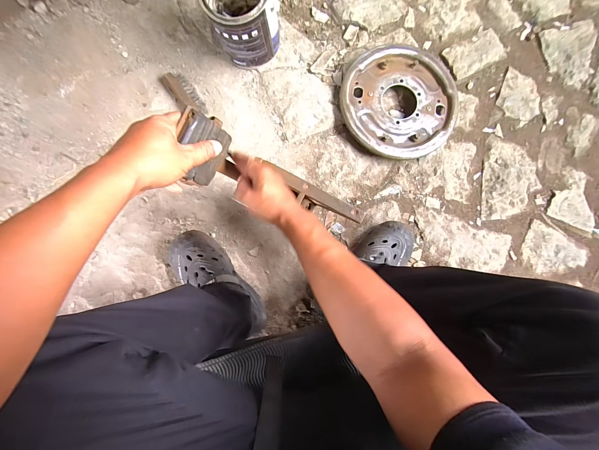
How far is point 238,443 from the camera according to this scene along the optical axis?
0.26 m

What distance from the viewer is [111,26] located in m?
0.64

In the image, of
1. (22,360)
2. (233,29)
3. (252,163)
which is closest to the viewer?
(22,360)

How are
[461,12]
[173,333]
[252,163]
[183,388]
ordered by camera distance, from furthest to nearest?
[461,12], [252,163], [173,333], [183,388]

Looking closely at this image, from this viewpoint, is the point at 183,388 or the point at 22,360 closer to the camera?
the point at 22,360

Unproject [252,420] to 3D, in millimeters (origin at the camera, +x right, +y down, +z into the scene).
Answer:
(-50, 211, 278)

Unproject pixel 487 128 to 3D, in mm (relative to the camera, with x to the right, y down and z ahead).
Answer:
(512, -262, 702)

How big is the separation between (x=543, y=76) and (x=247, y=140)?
848 mm

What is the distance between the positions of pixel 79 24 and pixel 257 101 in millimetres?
464

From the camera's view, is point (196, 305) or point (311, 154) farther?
point (311, 154)

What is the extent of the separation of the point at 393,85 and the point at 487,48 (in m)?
0.29

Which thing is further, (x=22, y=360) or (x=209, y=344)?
(x=209, y=344)

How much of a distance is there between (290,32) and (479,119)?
56.0 cm

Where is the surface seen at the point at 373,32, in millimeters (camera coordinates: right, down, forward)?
(202, -526, 707)

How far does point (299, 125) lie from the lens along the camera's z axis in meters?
0.66

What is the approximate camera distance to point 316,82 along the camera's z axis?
66.7 cm

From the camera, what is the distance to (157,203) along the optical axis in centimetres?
63.4

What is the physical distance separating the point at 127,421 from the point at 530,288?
40.0 centimetres

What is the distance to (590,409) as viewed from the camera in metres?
0.21

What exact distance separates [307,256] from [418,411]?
0.606 ft

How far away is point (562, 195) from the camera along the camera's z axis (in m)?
0.69

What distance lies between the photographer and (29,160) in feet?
2.02

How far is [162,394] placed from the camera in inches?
9.20
